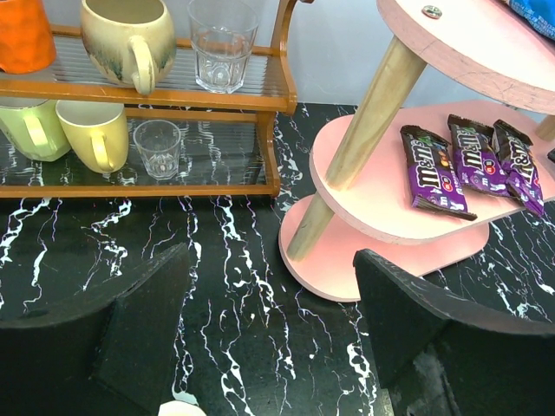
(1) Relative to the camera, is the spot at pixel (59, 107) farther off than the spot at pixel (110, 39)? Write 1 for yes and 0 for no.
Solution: 1
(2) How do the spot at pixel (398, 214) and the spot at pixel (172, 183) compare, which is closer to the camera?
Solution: the spot at pixel (398, 214)
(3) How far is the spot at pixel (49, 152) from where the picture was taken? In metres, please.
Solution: 0.427 meters
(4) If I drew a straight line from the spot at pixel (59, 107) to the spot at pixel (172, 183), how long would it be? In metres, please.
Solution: 0.178 meters
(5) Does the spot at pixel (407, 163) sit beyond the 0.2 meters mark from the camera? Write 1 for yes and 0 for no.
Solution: 1
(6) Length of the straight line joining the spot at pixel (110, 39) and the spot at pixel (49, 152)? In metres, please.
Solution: 0.177 meters
